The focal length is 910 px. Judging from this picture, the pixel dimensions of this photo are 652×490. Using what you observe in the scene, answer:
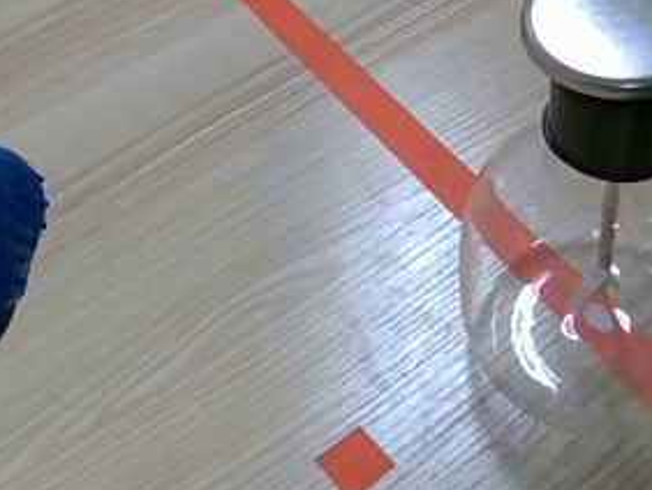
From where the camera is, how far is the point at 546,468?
0.310 meters

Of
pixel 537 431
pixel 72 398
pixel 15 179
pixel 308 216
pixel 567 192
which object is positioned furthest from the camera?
pixel 308 216

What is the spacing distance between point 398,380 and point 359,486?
4.1 cm

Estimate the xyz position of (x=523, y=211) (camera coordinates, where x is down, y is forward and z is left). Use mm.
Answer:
(-10, 263, -57)

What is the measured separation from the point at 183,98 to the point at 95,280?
104mm

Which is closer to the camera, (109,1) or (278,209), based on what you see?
(278,209)

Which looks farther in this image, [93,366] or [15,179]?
[93,366]

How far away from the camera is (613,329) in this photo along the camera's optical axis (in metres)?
0.281

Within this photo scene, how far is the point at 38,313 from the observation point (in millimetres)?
374

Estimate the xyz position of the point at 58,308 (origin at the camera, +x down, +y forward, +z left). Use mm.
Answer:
(25, 374, 109)

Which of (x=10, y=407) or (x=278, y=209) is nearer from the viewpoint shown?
(x=10, y=407)

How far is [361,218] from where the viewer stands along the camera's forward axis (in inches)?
14.84

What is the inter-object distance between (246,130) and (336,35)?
0.071 m

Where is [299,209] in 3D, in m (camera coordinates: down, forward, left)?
(-0.016, 0.385, 0.011)

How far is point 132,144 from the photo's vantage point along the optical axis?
1.383 ft

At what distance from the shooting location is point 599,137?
0.221 metres

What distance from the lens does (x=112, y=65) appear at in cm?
45.4

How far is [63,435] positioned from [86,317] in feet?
0.163

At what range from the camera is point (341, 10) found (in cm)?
45.1

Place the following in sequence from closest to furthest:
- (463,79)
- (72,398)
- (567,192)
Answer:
(567,192), (72,398), (463,79)

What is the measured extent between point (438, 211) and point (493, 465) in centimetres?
10.7

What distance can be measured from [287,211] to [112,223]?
7.8 centimetres

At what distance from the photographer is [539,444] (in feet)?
1.031
